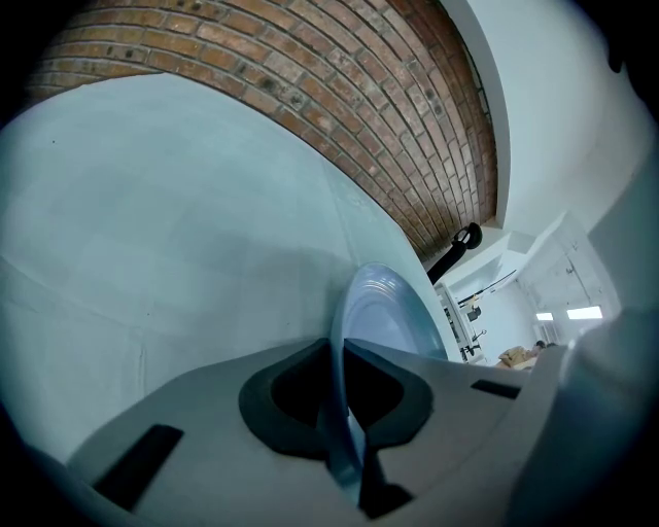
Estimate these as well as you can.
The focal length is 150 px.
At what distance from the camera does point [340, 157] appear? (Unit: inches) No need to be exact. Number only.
19

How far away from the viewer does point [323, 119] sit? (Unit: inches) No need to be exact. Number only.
15

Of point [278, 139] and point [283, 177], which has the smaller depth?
point [283, 177]

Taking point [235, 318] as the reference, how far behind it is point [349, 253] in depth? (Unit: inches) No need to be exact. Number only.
6

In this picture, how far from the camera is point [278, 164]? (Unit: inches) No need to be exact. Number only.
9

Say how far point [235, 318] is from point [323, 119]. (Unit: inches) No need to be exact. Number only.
22

